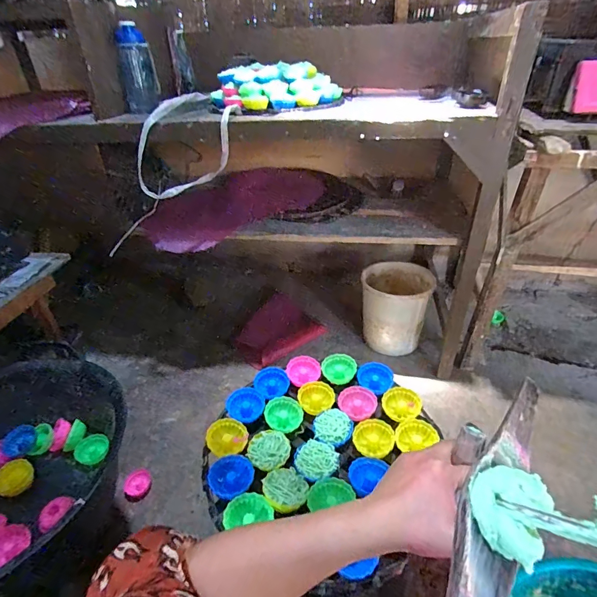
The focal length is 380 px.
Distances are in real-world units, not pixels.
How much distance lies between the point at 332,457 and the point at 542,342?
1186mm

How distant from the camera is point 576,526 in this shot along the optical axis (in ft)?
0.81

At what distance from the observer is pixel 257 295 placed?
1.40 meters

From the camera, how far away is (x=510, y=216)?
0.93m

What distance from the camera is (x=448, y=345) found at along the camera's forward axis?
112.9 centimetres

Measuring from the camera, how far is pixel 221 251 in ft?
4.55

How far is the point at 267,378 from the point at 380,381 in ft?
0.66

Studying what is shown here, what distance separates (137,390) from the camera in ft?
3.95

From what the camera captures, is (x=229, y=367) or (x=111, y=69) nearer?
(x=111, y=69)

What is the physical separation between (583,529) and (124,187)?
1.20 meters

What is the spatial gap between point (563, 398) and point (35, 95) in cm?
204.5

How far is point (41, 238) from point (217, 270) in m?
0.54

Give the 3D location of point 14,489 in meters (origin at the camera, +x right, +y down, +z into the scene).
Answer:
(-0.532, 0.358, 0.713)

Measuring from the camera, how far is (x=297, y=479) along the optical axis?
51.8 cm

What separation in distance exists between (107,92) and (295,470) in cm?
101.2

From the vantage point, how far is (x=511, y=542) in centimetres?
26.5

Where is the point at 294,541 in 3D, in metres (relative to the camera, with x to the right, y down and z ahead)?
(-0.004, 0.204, 0.320)

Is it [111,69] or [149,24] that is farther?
[149,24]

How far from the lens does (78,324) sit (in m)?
1.22

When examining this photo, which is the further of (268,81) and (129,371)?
(129,371)

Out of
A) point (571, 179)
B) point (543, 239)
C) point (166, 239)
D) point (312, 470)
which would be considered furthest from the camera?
point (543, 239)

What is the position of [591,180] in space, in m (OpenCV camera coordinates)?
(0.619, -0.250, 0.804)

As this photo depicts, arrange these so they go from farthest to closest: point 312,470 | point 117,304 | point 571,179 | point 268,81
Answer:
point 117,304 → point 268,81 → point 571,179 → point 312,470
